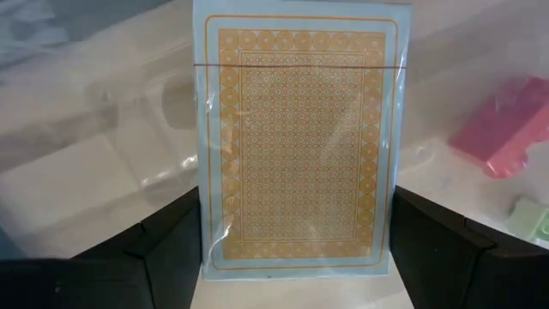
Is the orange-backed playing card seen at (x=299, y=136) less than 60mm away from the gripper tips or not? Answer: Yes
